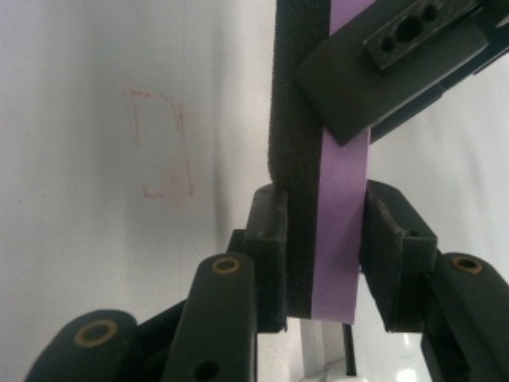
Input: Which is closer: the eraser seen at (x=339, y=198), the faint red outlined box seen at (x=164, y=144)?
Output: eraser
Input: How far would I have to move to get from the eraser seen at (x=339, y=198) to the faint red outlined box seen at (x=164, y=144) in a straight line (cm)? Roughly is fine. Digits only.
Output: 9
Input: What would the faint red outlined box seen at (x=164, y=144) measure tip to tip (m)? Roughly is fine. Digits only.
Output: 0.05
